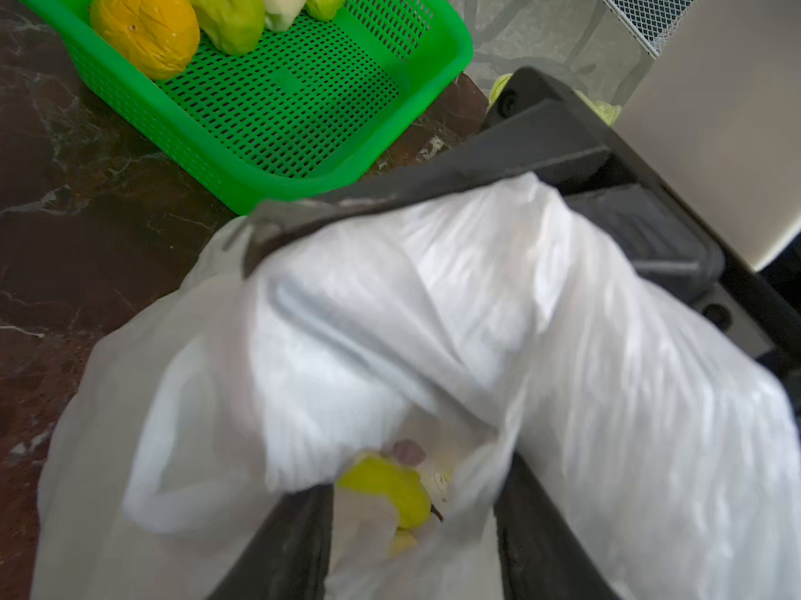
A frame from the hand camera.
**The gripper tips — how far from the green basket @ (278,121) in meters? Format: JSON**
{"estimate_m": 0.366}

**Find the gripper-frame vertical offset from the pointing axis to the yellow round fruit @ (141,14). Answer in meters. Format: JSON Count down as positive.**
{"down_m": -0.104}

**Checking alignment with the yellow round fruit @ (141,14): does the arm go left or right? Format: JSON**
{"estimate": "left"}

